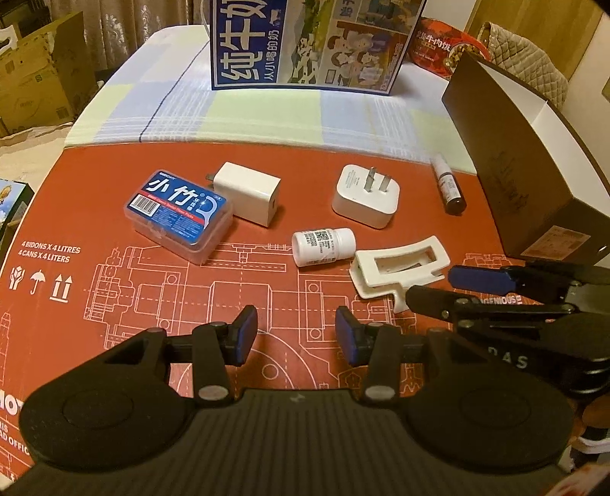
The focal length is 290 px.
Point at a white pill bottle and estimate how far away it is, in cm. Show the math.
Pixel: (316, 247)
Edges: (321, 229), (326, 262)
Span in pixels = sqrt((326 - 321)^2 + (262 - 229)^2) = 33 px
Actual span: about 2.6 cm
Depth = focal length * actual span / span in pixels = 290 * 2.6 / 33 = 22.8 cm
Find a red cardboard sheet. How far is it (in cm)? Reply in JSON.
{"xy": [105, 285], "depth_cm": 19.7}
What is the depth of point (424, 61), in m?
0.499
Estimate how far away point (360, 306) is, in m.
0.220
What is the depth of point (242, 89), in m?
0.357
